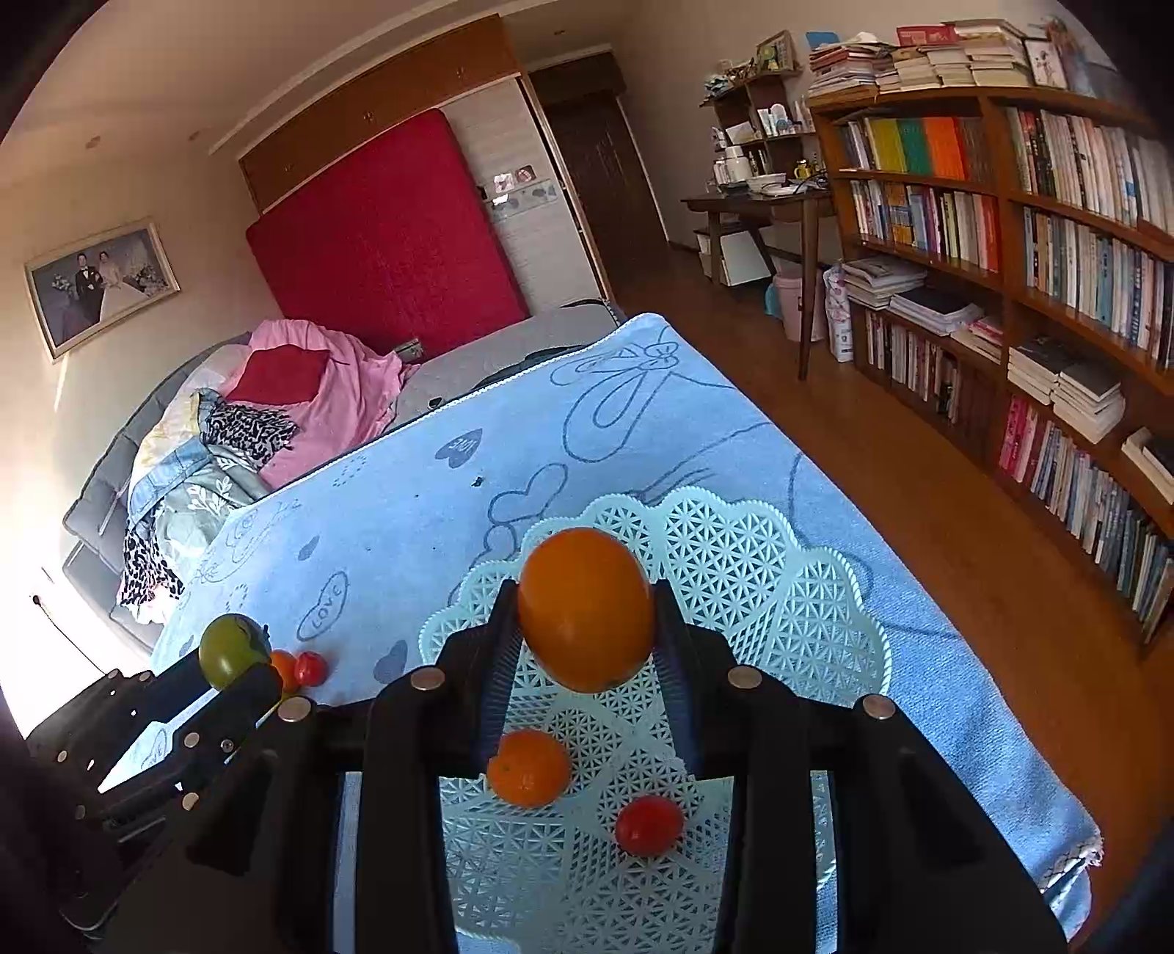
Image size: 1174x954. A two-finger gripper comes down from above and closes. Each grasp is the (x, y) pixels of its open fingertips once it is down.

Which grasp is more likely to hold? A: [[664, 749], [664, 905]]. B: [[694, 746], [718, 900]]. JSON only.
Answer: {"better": "A", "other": "slips"}

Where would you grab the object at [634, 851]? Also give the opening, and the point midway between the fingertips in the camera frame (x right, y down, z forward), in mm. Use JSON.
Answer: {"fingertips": [[619, 875], [685, 779]], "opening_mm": 51, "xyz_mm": [29, 142, 143]}

